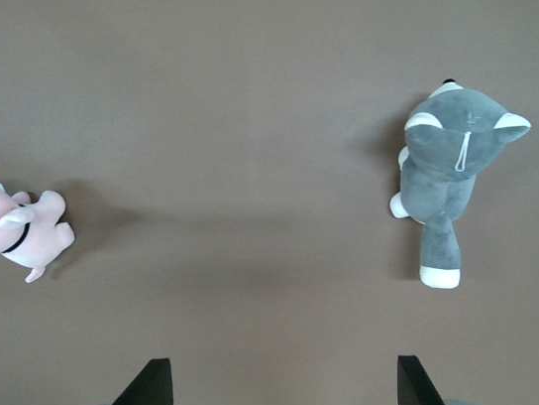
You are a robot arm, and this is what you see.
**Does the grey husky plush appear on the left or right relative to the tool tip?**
right

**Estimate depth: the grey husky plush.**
Close to 0.433 m.

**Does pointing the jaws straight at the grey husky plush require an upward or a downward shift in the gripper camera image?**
Move the hand up.

